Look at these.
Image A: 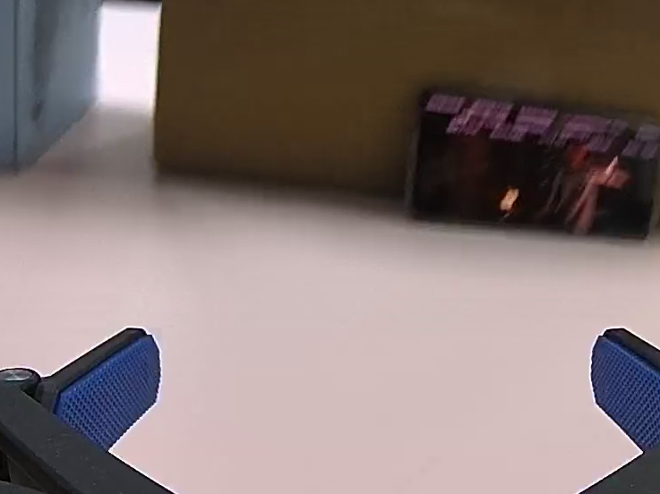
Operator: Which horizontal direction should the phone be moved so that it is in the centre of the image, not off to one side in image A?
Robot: Left.
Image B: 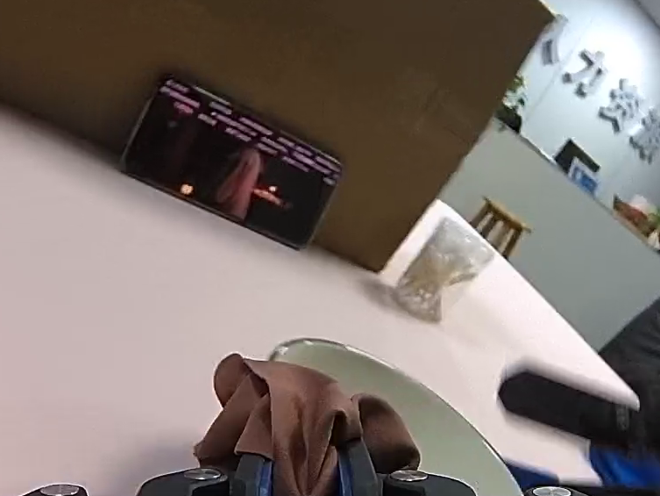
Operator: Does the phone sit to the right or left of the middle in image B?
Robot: Left.
